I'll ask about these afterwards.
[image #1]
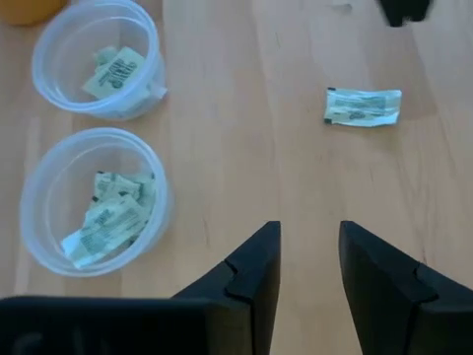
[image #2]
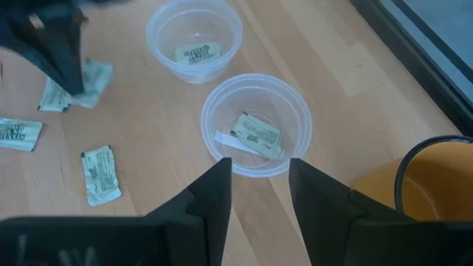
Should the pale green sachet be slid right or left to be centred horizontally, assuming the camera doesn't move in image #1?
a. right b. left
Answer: b.
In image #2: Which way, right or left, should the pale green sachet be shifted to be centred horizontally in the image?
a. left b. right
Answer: b.
